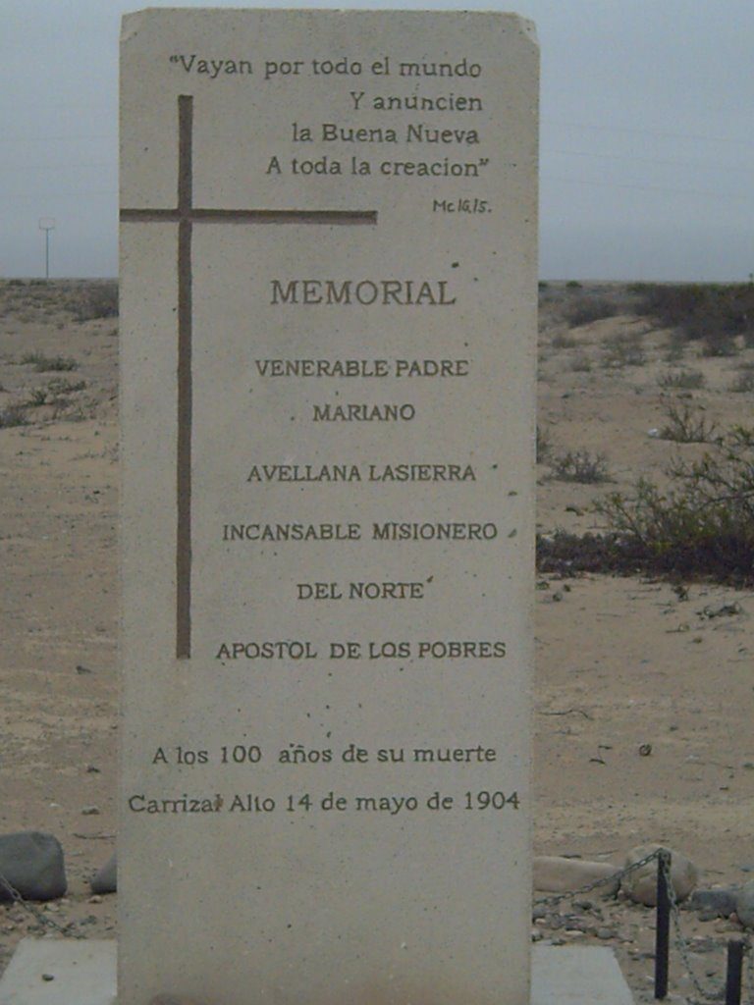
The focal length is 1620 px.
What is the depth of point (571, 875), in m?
5.11
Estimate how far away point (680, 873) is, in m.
4.96
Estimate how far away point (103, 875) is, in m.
5.07
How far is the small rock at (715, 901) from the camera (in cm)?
486.7
